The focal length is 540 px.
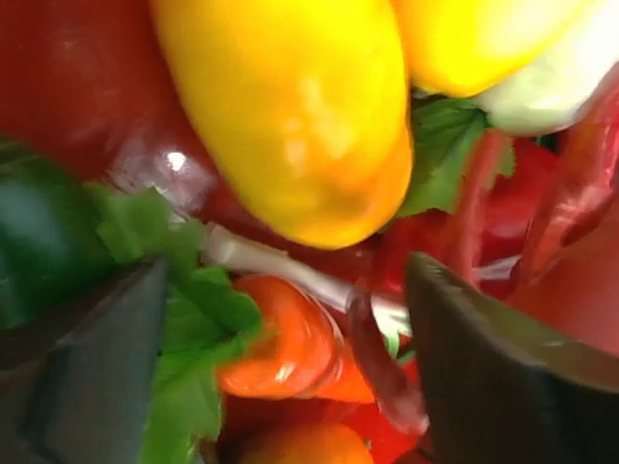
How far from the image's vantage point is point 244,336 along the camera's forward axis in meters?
0.142

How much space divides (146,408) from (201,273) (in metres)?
0.035

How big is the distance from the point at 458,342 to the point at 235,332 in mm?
59

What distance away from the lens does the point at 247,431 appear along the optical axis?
22.8 centimetres

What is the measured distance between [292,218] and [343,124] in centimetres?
2.9

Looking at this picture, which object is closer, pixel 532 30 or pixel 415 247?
pixel 532 30

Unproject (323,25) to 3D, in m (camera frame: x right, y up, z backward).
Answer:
(0.003, 0.046, -0.118)

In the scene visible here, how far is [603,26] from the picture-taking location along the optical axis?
0.180 metres

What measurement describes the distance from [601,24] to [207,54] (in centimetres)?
13.8

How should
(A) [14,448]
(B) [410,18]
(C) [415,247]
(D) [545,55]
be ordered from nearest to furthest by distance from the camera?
(A) [14,448]
(B) [410,18]
(D) [545,55]
(C) [415,247]

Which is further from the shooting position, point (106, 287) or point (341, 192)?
point (341, 192)

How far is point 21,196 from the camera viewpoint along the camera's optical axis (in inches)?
4.16

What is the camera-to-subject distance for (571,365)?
0.078 metres

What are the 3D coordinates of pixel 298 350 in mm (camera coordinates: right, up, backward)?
(-4, -36, -167)

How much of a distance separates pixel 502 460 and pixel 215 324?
78mm

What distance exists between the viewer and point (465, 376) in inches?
4.09

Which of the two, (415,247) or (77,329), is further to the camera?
(415,247)

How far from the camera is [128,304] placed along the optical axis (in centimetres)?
11.6

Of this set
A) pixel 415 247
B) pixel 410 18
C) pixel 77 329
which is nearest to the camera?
pixel 77 329

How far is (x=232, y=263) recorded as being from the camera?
0.175m

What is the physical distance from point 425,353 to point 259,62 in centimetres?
7.9

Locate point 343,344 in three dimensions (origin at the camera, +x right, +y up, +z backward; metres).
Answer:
(0.012, -0.040, -0.193)

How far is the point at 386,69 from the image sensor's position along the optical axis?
133mm
